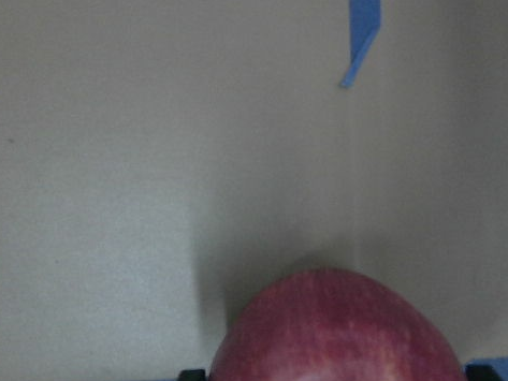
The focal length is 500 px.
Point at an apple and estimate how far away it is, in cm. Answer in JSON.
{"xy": [331, 371], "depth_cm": 12.7}
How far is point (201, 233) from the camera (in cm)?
16.6
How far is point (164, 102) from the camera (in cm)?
16.0
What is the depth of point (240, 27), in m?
0.158
